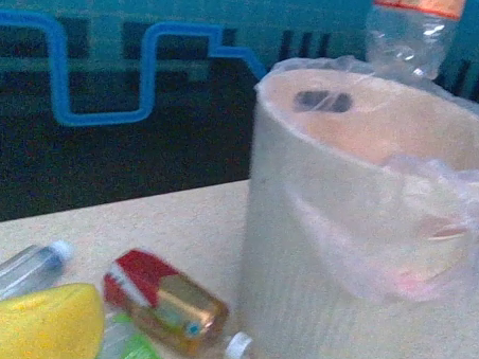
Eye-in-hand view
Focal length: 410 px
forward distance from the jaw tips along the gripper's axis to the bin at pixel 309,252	21 cm.
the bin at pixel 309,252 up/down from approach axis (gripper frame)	Down by 16 cm.
